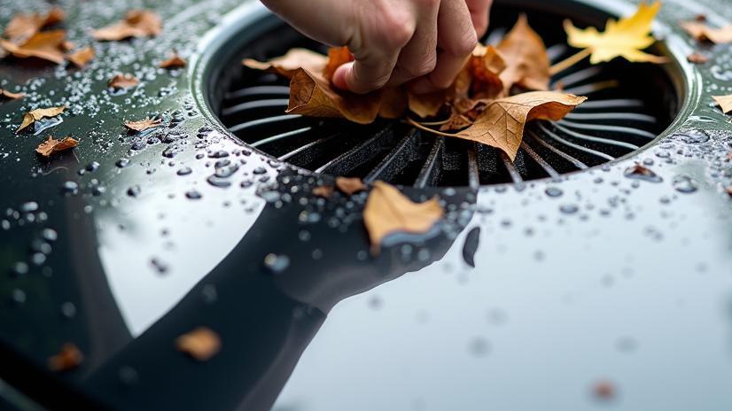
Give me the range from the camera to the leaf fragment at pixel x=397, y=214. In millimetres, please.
534 millimeters.
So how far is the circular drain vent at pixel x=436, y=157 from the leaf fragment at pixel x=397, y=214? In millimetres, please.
74 millimeters.
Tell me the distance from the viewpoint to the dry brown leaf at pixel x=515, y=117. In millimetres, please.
601 millimeters.
